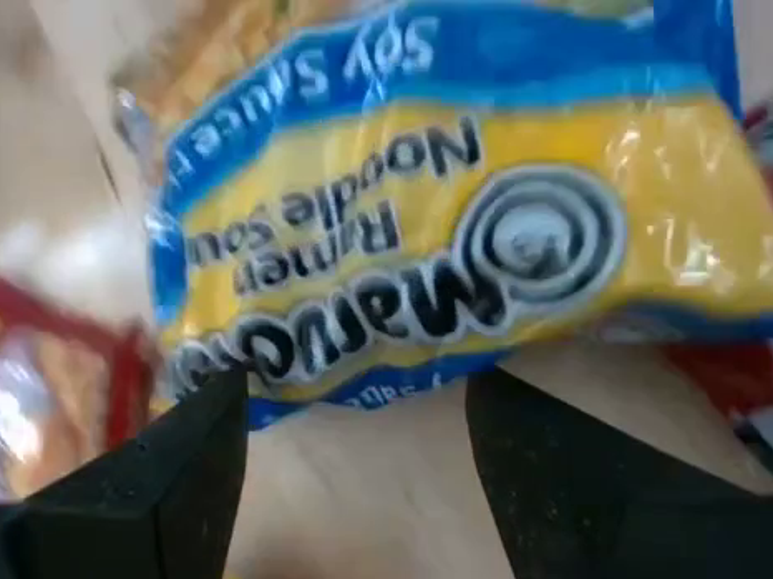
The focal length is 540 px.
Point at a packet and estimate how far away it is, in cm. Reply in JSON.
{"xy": [458, 176], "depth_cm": 8.8}
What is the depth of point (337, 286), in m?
0.100
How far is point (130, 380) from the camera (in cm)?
17.9
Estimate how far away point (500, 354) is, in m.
0.093
